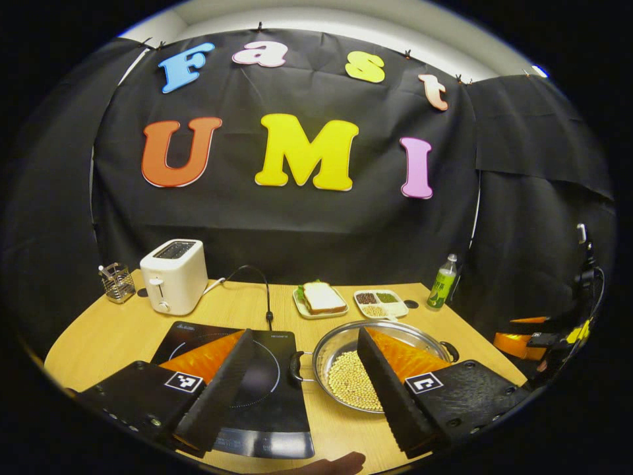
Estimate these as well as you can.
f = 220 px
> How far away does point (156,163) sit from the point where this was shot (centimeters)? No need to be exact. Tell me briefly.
The depth at point (156,163) is 55 centimeters.
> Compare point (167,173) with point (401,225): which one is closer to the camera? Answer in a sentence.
Of point (167,173) and point (401,225), nearest the camera position is point (167,173).
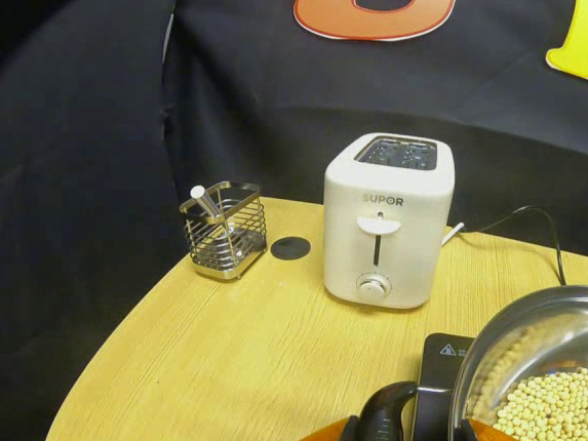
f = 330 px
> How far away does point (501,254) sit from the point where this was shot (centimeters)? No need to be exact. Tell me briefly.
The depth at point (501,254) is 40 centimeters.
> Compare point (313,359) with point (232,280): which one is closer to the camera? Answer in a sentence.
Of point (313,359) and point (232,280), nearest the camera position is point (313,359).
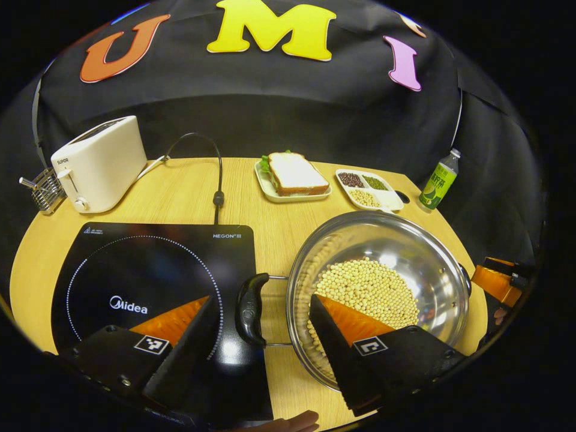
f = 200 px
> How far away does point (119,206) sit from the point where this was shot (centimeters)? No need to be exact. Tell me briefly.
The depth at point (119,206) is 25 centimeters.
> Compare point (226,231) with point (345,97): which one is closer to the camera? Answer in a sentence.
Of point (226,231) and point (345,97), nearest the camera position is point (226,231).
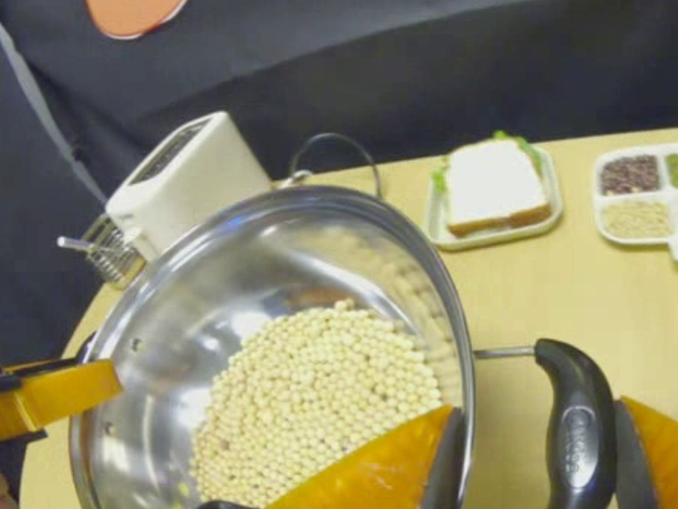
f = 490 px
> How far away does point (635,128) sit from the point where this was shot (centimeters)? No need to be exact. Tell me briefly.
The depth at point (635,128) is 59 centimeters.
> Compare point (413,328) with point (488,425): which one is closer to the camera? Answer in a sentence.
Of point (413,328) and point (488,425), nearest the camera position is point (413,328).
